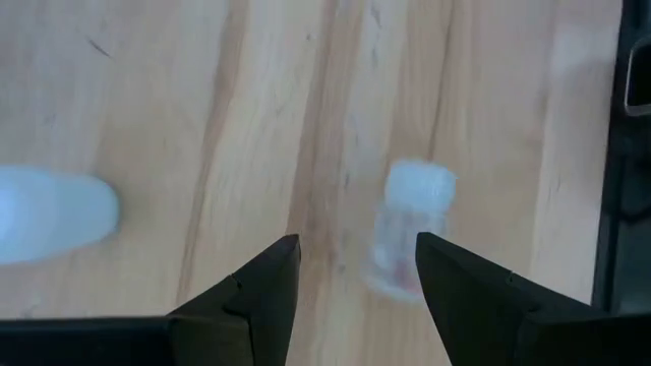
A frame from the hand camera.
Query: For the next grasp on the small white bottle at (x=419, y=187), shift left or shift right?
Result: Right.
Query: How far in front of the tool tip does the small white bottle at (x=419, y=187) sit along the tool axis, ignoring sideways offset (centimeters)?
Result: Around 7.0 centimeters to go.
